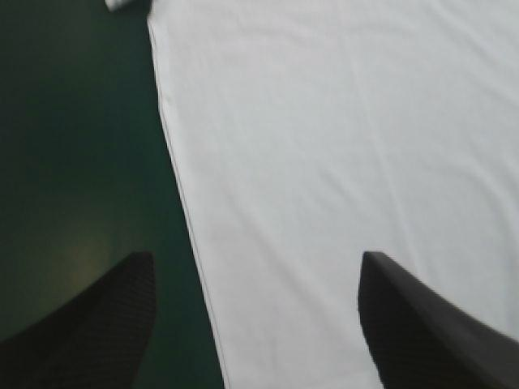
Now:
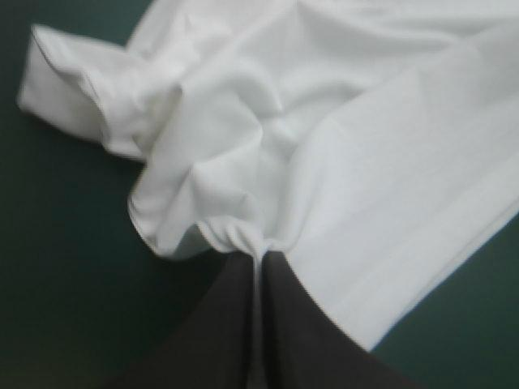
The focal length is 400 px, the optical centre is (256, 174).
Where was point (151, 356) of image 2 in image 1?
on the gripper
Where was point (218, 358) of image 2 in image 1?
on the gripper
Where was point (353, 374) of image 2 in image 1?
on the gripper
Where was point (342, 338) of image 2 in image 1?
on the gripper
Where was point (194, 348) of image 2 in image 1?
on the gripper
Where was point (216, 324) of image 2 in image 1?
on the gripper
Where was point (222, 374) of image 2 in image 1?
on the gripper
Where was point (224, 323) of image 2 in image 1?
on the gripper
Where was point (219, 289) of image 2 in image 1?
on the gripper
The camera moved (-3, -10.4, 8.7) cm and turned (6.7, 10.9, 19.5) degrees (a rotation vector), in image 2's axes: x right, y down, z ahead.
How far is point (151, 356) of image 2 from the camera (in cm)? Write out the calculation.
In image 1: it moves with the camera, so can't triangulate
Depth ≈ 6.8 cm
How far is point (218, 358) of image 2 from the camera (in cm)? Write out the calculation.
In image 1: it moves with the camera, so can't triangulate
Depth ≈ 6.6 cm
